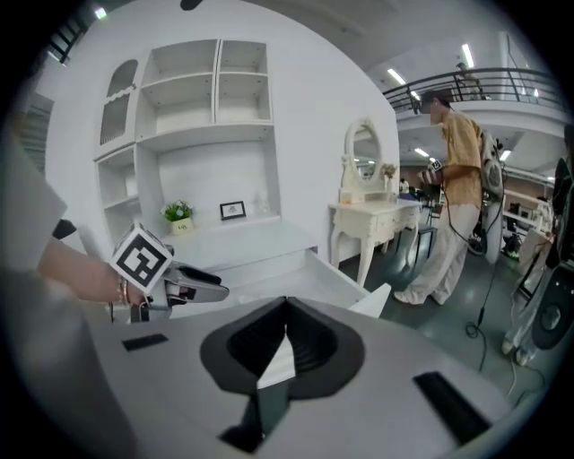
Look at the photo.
please estimate depth for point (x=340, y=232)
Measure in cm.
116.2
Does the white dressing table at (x=371, y=215) sit beyond the 200 centimetres mark from the camera?
no
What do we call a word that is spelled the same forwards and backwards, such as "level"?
A word that reads the same in both directions is called a palindrome.
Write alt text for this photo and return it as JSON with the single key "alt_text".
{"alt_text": "Fisheye view from a gripper facing a white desk with shelves, a small potted plant and a framed picture, while a person in a tan shirt stands near a dressing table."}
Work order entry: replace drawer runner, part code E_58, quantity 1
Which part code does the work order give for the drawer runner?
The part code for the drawer runner is E_58.
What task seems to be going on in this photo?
Someone seems to be using hand-held grippers to work at an open drawer in a white desk.
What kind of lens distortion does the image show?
Strong fisheye curvature with dark corners
